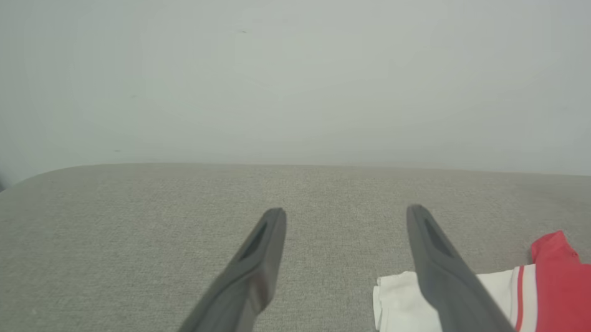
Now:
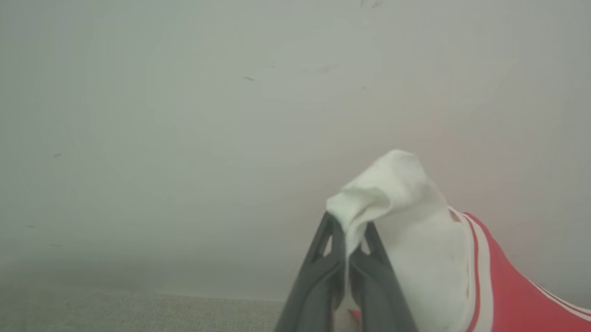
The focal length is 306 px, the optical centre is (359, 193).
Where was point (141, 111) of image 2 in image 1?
[167, 69]
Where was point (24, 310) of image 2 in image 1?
[129, 171]
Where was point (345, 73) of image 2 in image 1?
[289, 20]
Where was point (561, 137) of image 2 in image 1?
[450, 42]
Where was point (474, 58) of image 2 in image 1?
out of view
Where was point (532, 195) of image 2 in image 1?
[442, 89]
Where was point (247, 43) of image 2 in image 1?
[224, 12]
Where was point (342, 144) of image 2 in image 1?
[299, 71]
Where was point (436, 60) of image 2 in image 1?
[347, 1]
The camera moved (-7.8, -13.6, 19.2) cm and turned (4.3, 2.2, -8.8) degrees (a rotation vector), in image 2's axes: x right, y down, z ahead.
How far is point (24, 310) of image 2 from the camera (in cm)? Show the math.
In image 1: (129, 171)
Lens distortion: too large to triangulate
Estimated depth: about 21.2 cm
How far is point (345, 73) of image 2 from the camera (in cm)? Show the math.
In image 1: (289, 20)
Lens distortion: small
Corrected for the turn = (289, 20) rotated by (-4.3, -2.2, 8.8) degrees = (304, 39)
Shift in x = 304 - 345 = -41 px
Pixels from centre = 304 - 359 = -55 px
Depth = (focal length * move right - pixels from centre * move ahead) / shift = (306 * (-7.8) - (-55) * 19.2) / (-41) = (-2386.8 - (-1056)) / (-41) = -1330.8 / (-41) = 32.5 cm
